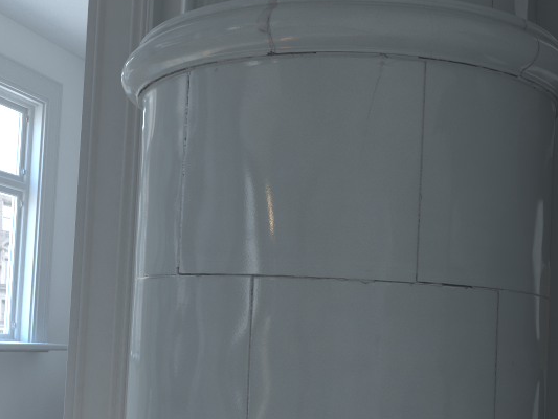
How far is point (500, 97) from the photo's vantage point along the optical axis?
138 cm

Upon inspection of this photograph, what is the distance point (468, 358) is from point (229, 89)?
20.3 inches

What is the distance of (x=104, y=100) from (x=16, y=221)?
421 cm

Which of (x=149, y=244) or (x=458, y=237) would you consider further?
(x=149, y=244)

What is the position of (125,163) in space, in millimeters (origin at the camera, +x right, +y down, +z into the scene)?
(-341, -100, 2057)

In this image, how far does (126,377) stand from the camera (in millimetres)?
1981

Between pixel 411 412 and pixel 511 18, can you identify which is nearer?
pixel 411 412

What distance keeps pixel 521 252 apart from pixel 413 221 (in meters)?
0.20

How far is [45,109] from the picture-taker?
623cm

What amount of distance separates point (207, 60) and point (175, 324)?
393mm

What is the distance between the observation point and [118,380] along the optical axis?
199 cm

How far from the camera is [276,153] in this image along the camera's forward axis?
132 cm

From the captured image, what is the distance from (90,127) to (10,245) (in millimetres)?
4193

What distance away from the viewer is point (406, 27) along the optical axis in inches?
50.8

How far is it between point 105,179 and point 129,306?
292mm

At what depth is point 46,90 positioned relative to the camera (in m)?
6.23

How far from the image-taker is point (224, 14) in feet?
4.49

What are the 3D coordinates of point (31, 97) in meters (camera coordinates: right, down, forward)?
(-1.62, -0.73, 6.10)

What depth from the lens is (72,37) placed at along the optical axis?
6305mm

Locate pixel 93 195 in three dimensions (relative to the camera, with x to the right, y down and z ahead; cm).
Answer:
(-42, -3, 208)
